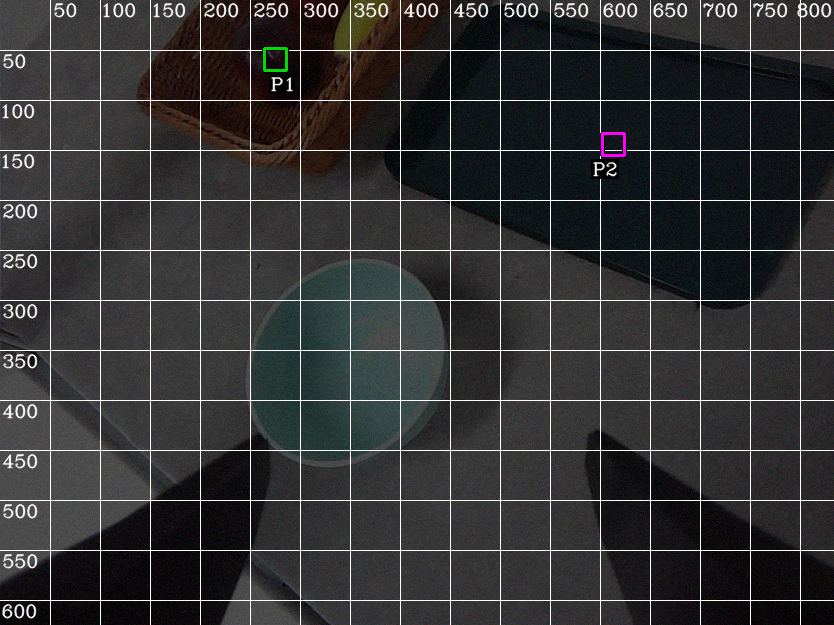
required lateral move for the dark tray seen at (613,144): Right
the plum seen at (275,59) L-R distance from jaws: Left by 11.4 cm
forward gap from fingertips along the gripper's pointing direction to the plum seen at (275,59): 37.6 cm
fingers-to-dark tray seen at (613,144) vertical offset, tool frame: Up by 3.5 cm
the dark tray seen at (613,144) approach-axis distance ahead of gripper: 28.3 cm
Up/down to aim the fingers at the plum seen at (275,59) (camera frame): Up
